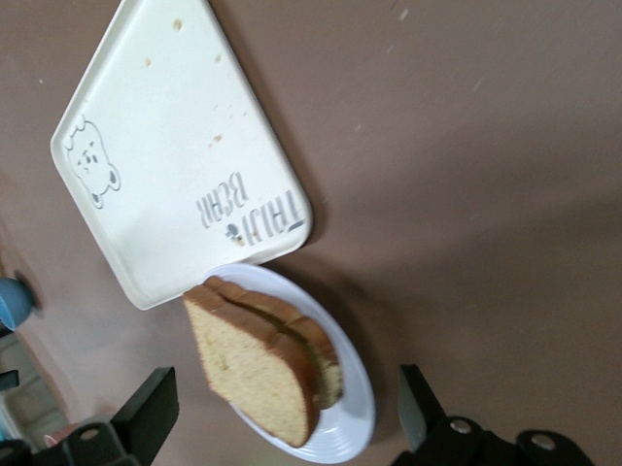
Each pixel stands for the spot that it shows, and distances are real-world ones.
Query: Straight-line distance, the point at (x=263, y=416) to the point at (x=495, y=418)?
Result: 18.8 centimetres
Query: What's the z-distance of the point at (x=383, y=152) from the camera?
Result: 25.5 centimetres
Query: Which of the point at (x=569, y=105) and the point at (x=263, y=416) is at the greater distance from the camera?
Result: the point at (x=263, y=416)
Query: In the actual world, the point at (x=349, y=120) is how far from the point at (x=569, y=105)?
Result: 12.8 centimetres
